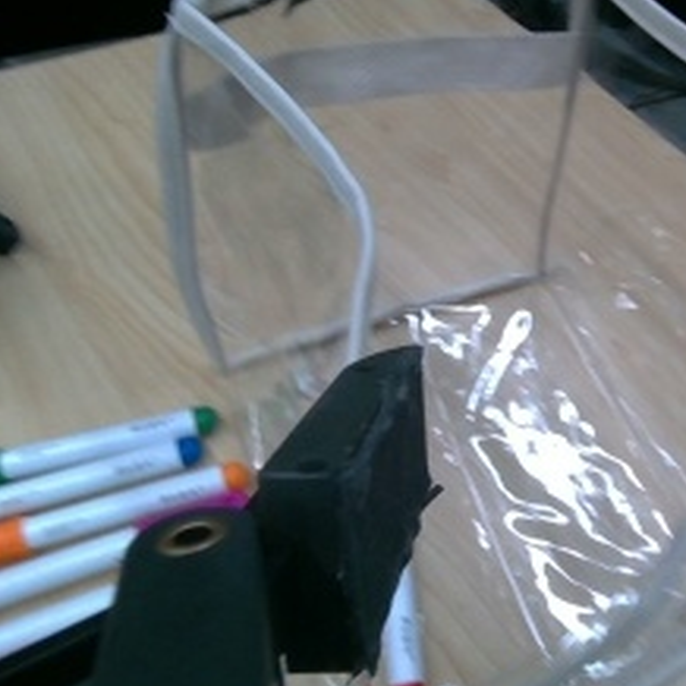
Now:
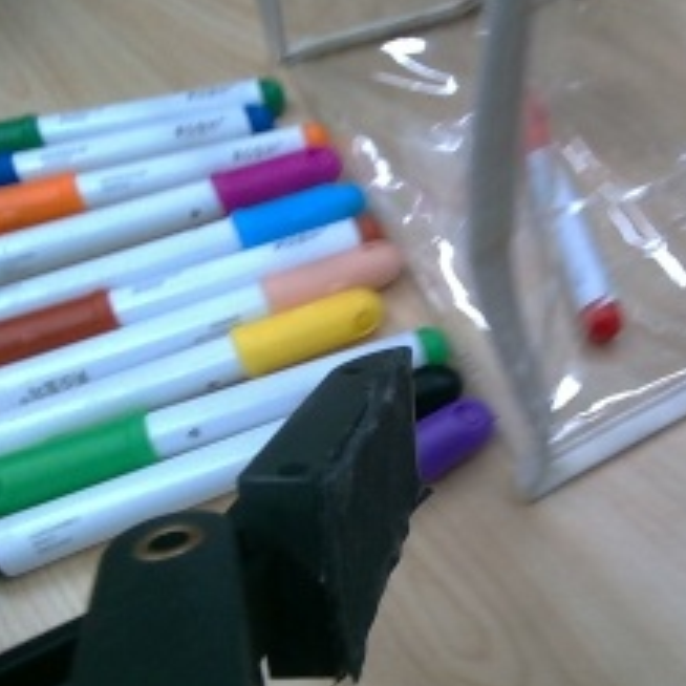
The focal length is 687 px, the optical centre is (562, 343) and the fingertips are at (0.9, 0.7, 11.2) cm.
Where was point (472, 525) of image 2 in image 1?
out of view
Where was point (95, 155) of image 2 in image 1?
[44, 496]
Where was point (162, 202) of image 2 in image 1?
[94, 548]
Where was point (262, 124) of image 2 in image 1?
[192, 457]
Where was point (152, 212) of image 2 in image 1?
[84, 557]
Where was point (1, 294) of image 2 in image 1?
out of view
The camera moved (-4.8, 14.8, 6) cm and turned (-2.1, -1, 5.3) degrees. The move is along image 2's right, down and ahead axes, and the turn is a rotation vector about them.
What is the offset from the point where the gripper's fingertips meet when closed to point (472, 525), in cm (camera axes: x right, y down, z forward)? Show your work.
Match in image 1: out of view, so can't triangulate
Depth ≈ 20.1 cm
Right of the camera = (x - centre x) × depth / focal length = (472 - 562) × 20.1 / 687 = -2.6 cm
Down from the camera = (y - centre y) × depth / focal length = (525 - 343) × 20.1 / 687 = 5.3 cm
Offset = (right, down, depth) - fingertips = (-2.6, 5.3, 20.1) - (0.9, 0.7, 11.2) = (-3.5, 4.6, 8.9) cm
Is that point where the fingertips would close? no
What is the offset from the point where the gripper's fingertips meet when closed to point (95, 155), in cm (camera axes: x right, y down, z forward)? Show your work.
Match in image 1: (44, 496)
Lens distortion: small
Without the rotation = (44, 496) rotated by (2.1, 1, -5.3) degrees = (82, 514)
Shift in y = 514 - 155 = 359 px
Pixels from centre = 514 - 343 = 171 px
Depth = (focal length × move down - pixels from centre × move ahead) / shift = (687 × 14.8 - 171 × 6) / 359 = (10167.6 - 1026) / 359 = 9141.6 / 359 = 25.5 cm
Right of the camera ≈ -17.5 cm
Down from the camera ≈ -7.0 cm
Offset = (right, down, depth) - fingertips = (-17.5, -7.0, 25.5) - (0.9, 0.7, 11.2) = (-18.4, -7.7, 14.3) cm
Is that point where the fingertips would close? no
